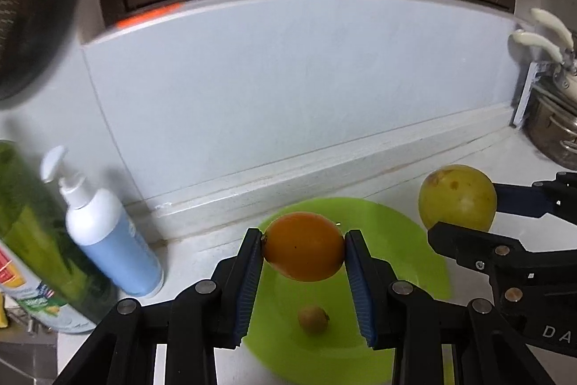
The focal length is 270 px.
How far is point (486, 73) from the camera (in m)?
0.39
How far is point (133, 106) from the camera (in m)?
0.22
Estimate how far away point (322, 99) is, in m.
0.30
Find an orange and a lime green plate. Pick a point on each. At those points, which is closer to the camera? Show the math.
Orange: at (302, 245), depth ≈ 10.5 cm
Lime green plate: at (334, 359), depth ≈ 19.0 cm
Depths: 10.5 < 19.0
Closer to the camera: orange
